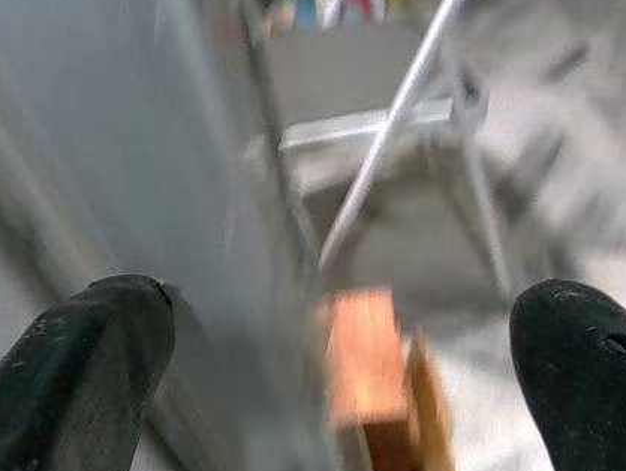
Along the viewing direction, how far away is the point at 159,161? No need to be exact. 0.10 metres
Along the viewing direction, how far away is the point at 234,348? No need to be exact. 0.12 metres
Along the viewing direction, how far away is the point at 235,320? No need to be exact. 0.12 metres
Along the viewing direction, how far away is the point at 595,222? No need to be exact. 1.15 metres
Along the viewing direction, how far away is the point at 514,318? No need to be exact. 0.11 metres
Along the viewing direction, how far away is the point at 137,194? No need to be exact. 0.10 metres
